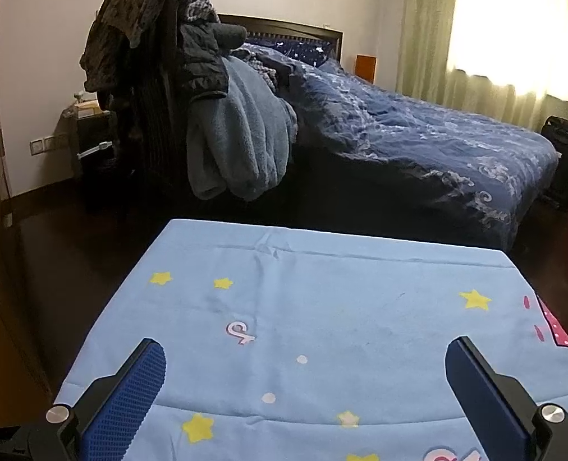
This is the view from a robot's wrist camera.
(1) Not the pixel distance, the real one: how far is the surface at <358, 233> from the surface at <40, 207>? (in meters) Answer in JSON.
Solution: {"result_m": 1.847}
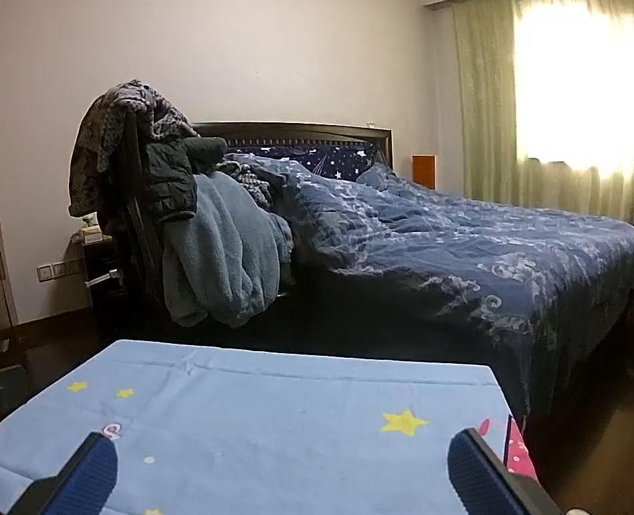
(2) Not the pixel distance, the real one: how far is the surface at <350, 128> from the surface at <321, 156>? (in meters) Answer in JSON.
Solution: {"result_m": 0.652}
